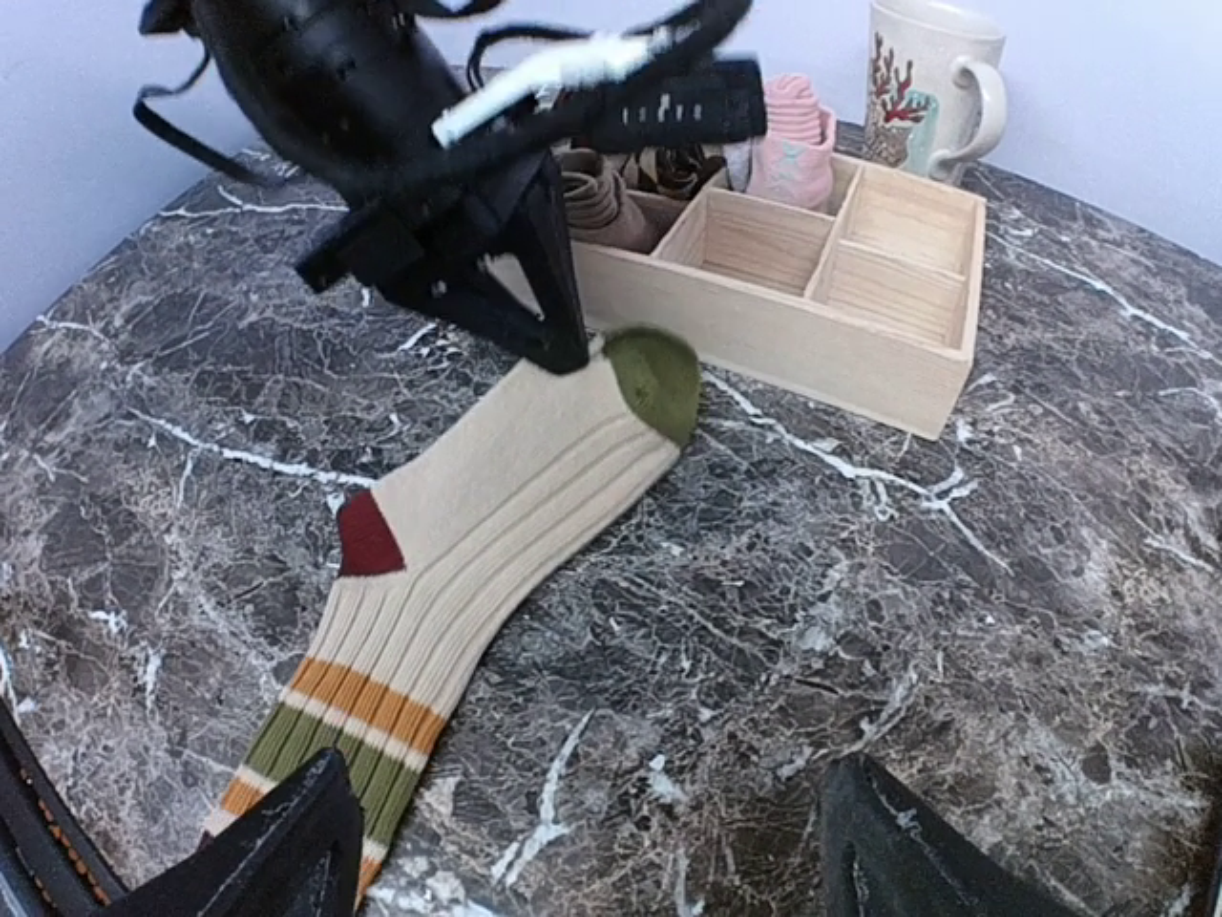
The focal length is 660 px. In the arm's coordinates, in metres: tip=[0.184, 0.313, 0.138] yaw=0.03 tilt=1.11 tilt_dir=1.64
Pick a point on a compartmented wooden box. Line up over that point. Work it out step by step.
Compartmented wooden box: pixel (867, 348)
Where the gripper would land: (629, 847)
Gap right in the picture: about 0.114 m
Gap up in the picture: about 0.186 m
Picture right, in the arm's axes = (cos(yaw), sin(yaw)) = (cos(0.03), sin(0.03)) = (1.000, 0.030)
Picture up, in the arm's axes = (-sin(yaw), cos(yaw)) = (-0.030, 1.000)
Move = gap right * picture right + gap up * picture up = 0.114 * (1.000, 0.030) + 0.186 * (-0.030, 1.000) = (0.108, 0.189) m
Goal = tip + move = (0.184, 0.313) + (0.108, 0.189) = (0.292, 0.502) m
Length of the move = sqrt(0.108^2 + 0.189^2) = 0.218 m
Already lined up (within 0.02 m)? 0.218 >= 0.02, so no
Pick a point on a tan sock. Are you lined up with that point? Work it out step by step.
Tan sock: pixel (451, 539)
Where the gripper would land: (629, 847)
Gap right in the picture: about -0.069 m
Gap up in the picture: about 0.122 m
Picture right, in the arm's axes = (cos(yaw), sin(yaw)) = (cos(0.03), sin(0.03)) = (1.000, 0.030)
Picture up, in the arm's axes = (-sin(yaw), cos(yaw)) = (-0.030, 1.000)
Move = gap right * picture right + gap up * picture up = -0.069 * (1.000, 0.030) + 0.122 * (-0.030, 1.000) = (-0.073, 0.120) m
Goal = tip + move = (0.184, 0.313) + (-0.073, 0.120) = (0.111, 0.433) m
Length of the move = sqrt((-0.073)^2 + 0.120^2) = 0.140 m
Lined up (within 0.02 m)? 0.140 >= 0.02, so no
